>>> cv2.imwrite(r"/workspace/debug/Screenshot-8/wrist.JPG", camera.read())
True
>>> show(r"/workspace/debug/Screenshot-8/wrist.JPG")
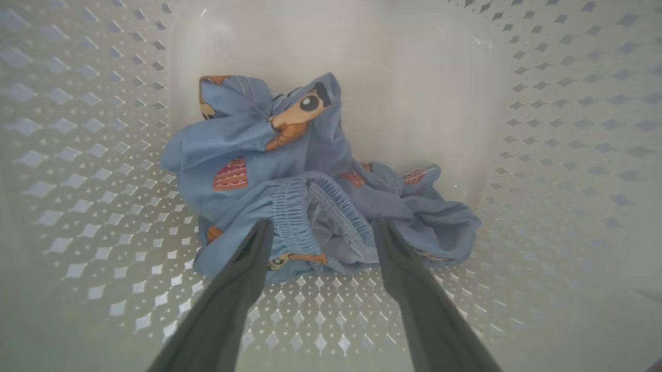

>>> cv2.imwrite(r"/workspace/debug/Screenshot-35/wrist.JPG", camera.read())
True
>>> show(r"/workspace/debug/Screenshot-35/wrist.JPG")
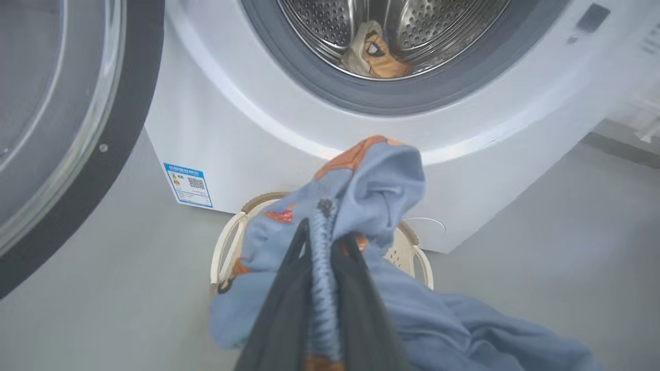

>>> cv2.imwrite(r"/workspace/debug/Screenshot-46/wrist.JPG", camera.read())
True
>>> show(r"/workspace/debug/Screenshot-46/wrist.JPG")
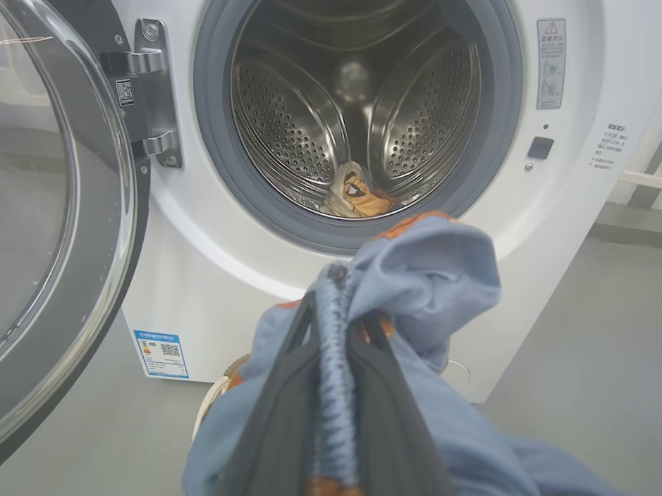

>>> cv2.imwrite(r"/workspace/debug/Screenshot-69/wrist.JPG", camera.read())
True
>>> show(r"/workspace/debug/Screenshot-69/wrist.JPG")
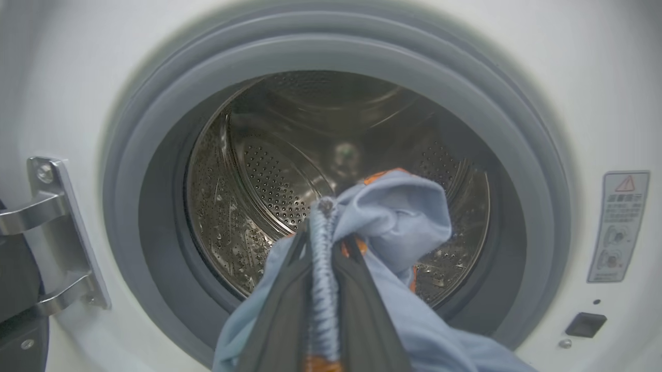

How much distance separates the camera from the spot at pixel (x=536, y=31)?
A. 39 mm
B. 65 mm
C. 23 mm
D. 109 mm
D.
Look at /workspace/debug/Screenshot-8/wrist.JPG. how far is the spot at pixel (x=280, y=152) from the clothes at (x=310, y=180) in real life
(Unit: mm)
20 mm
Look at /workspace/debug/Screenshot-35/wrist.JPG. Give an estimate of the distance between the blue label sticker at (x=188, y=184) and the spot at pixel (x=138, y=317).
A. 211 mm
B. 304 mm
A.
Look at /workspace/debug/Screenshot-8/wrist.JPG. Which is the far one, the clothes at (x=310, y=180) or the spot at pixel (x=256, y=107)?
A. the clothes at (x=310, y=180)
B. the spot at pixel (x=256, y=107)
B.
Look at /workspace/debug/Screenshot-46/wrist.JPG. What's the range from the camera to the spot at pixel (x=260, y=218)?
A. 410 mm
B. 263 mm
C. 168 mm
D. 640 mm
A.
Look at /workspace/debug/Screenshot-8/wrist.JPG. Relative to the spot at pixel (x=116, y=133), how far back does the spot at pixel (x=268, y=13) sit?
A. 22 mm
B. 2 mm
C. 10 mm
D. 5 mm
A.
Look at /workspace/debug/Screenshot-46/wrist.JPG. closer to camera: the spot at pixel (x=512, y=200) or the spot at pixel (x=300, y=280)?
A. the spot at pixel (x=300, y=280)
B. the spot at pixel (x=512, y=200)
B.
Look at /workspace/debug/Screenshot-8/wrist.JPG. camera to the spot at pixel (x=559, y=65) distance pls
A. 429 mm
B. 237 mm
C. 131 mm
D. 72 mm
C.
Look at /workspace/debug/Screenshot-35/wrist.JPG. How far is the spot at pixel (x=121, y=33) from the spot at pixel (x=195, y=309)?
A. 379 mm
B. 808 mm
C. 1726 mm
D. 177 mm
A.
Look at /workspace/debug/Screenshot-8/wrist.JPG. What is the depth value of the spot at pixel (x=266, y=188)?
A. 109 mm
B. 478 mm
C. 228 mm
A.
